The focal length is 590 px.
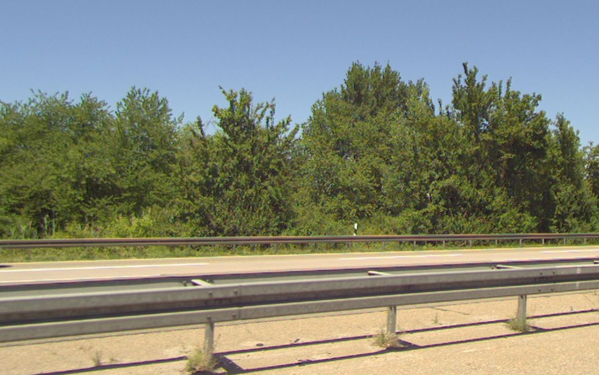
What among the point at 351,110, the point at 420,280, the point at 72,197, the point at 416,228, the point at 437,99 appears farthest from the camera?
the point at 351,110

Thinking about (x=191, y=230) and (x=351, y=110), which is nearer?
(x=191, y=230)

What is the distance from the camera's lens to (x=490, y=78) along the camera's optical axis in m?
37.8

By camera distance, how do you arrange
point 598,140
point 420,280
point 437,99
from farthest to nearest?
point 598,140 > point 437,99 > point 420,280

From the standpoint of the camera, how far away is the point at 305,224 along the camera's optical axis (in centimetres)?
3098

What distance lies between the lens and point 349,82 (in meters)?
66.6

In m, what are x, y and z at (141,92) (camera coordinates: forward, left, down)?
(54.51, 14.08, -8.16)

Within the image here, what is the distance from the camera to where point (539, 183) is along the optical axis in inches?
1543

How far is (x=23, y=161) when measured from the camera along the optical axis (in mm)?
51594

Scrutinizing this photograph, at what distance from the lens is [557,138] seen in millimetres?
40743

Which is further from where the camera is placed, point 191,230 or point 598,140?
point 598,140

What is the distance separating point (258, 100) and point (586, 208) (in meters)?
25.9

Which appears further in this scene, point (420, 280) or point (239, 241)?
point (239, 241)

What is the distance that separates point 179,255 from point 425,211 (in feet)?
58.9

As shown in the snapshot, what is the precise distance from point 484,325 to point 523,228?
33.3 metres

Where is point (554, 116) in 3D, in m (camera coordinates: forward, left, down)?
(42.86, -18.96, -5.07)

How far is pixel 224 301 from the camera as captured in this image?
5.05 metres

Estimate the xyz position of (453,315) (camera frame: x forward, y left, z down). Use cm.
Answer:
(773, -205, 164)

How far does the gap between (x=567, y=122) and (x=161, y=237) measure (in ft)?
103

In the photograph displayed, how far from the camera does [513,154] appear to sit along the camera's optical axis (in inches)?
1480

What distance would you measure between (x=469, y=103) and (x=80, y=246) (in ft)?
75.4

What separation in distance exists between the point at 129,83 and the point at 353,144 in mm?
22138

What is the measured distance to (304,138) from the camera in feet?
193
